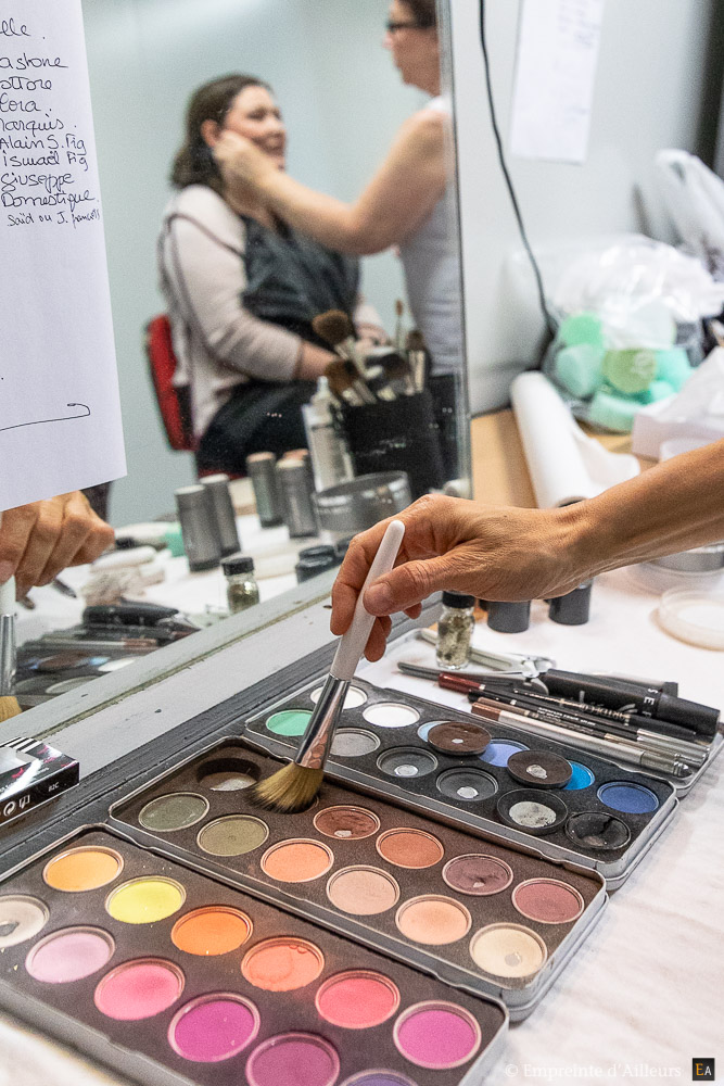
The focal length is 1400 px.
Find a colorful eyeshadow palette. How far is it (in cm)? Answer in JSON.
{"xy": [376, 874], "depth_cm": 64.0}
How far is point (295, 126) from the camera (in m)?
0.93
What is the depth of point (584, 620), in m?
0.88
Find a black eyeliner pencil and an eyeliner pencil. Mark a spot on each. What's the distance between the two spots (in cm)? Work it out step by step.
Black eyeliner pencil: at (586, 715), depth ≈ 74.6 cm
Eyeliner pencil: at (604, 732), depth ≈ 73.2 cm
Difference in the image plane ≈ 1.0 cm
Depth difference = 74.6 − 73.2 = 1.4 cm
Straight-line distance = √(difference in the image plane² + depth difference²) = √(1.0² + 1.4²) = 1.7 cm
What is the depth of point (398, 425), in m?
0.96
